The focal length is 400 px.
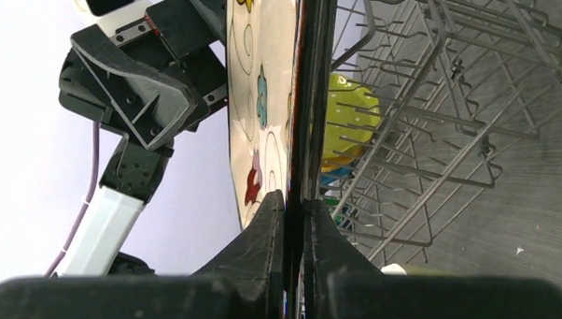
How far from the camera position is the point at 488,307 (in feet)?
0.103

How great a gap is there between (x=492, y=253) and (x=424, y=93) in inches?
10.69

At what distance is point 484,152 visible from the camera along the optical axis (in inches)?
15.89

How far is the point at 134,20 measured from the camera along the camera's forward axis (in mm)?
333

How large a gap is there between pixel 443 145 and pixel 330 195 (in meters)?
0.278

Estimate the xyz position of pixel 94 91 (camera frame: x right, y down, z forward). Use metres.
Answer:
(-0.173, -0.064, 0.383)

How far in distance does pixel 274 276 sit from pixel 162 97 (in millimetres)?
235

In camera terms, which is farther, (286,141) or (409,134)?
(409,134)

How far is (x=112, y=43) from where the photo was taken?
30.4 centimetres

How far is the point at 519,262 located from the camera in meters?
0.352

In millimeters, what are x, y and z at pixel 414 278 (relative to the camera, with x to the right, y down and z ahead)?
(11, 10, 33)

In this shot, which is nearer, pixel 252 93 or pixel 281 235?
pixel 281 235

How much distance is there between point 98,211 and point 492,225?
0.429 m

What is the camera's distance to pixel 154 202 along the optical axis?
0.928 meters

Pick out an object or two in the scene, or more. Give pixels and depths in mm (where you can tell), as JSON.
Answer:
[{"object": "floral plate", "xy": [310, 65], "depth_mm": 101}, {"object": "rack", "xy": [439, 65]}]

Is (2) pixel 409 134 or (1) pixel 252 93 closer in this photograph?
(1) pixel 252 93

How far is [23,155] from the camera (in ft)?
2.886

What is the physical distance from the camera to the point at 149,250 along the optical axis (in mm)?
923
